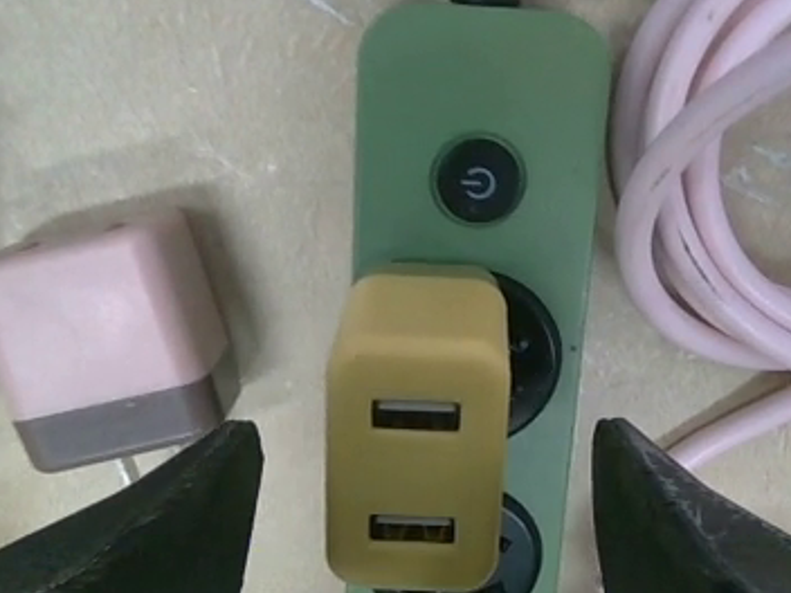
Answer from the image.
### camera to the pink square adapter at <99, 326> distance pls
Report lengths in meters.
approx. 0.167 m

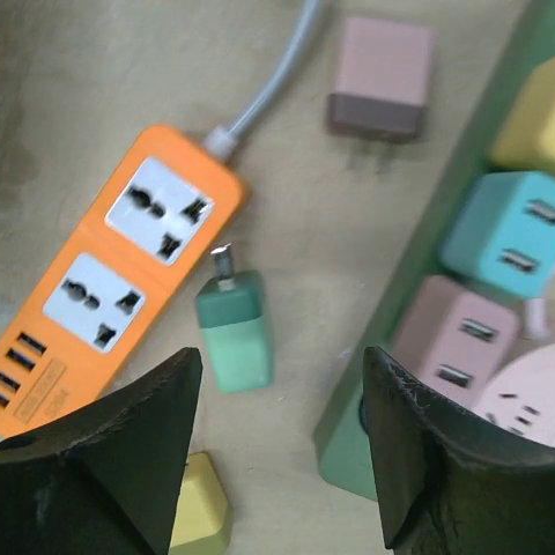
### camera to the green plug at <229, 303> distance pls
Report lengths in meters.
approx. 0.185 m

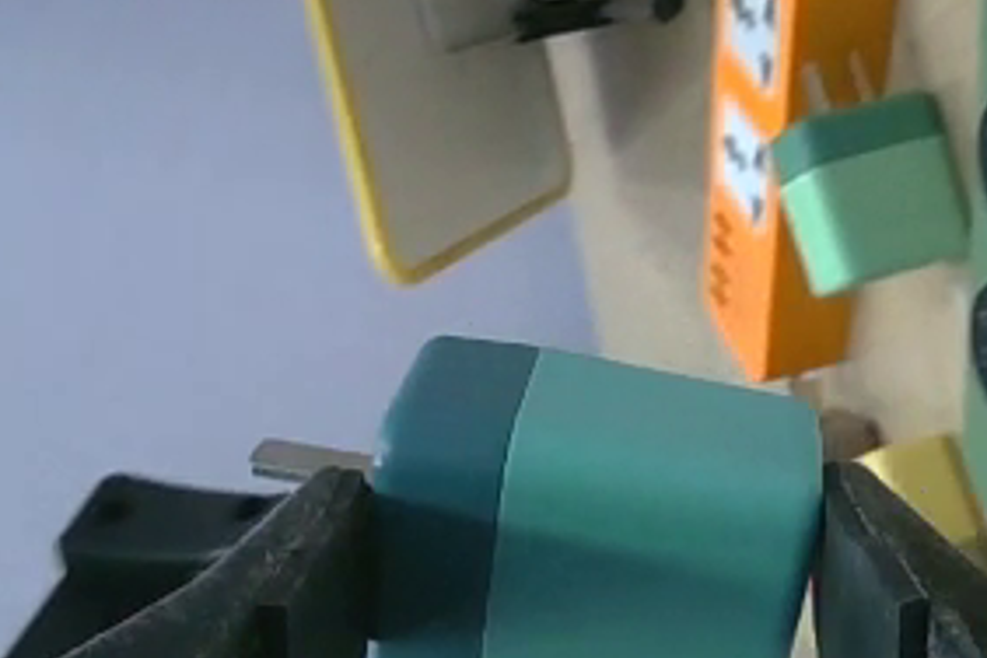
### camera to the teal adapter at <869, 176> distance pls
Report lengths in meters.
approx. 0.355 m

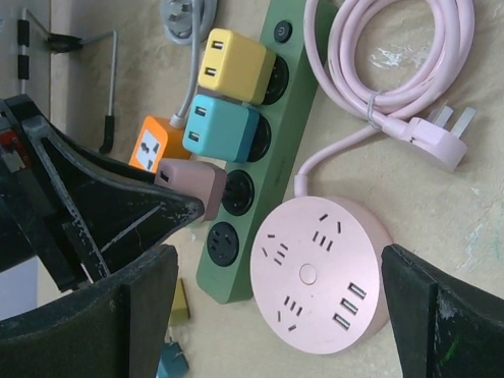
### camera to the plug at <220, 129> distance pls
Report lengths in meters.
approx. 0.277 m

